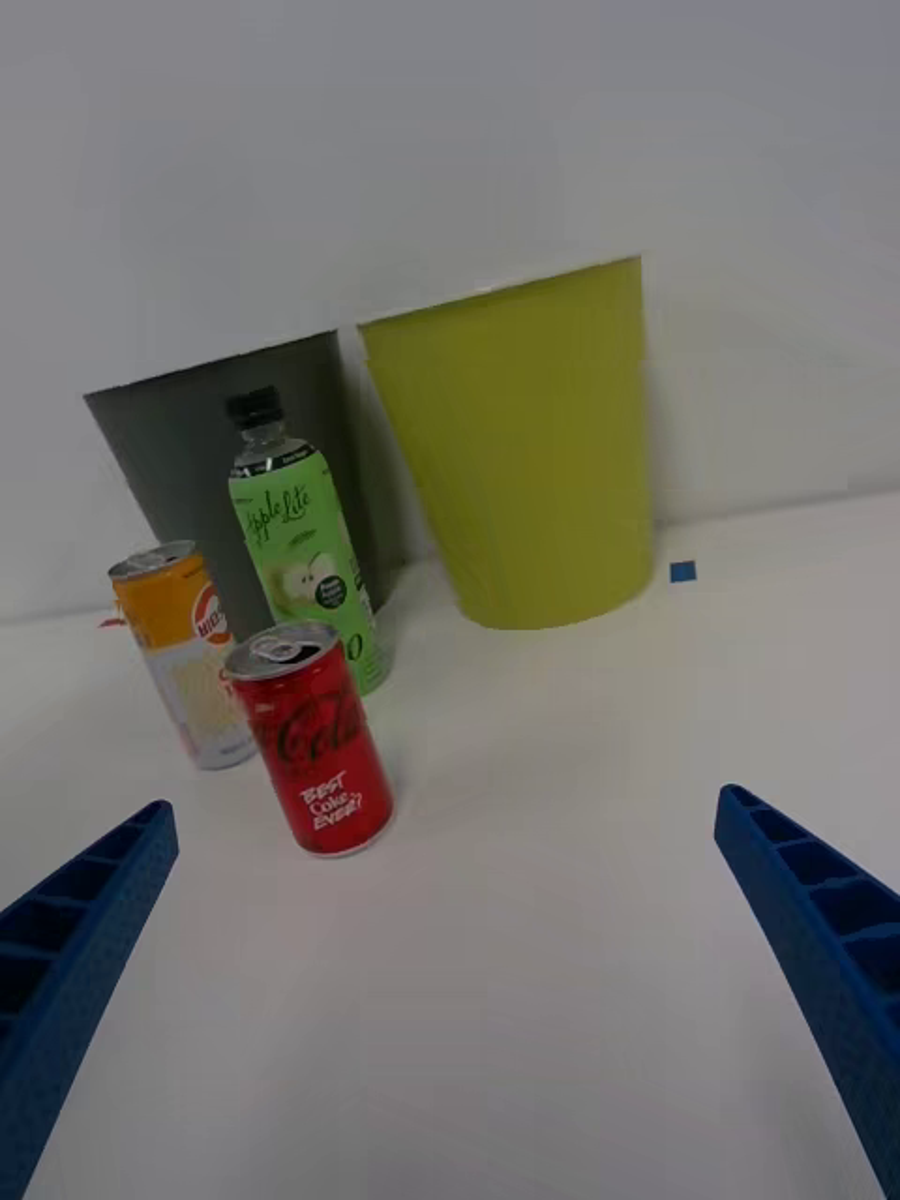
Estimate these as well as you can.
Sanity check: how long is the red can really, in millimetres? Reply in plain English.
Maybe 114 mm.
Could you tell me how far apart the gray bin at column 209, row 443 and the green bottle at column 300, row 554 really are, in millimetres? Reply in plain English.
They're about 116 mm apart.
How wide is the red can, for grasping purposes, in millimetres? Reply in plain English.
Maybe 50 mm.
Estimate, in the real 3D scene, the distance from the light green bin at column 525, row 443 to the red can at column 312, row 741. (in millimetres) Reply in plain English.
Just about 240 mm.
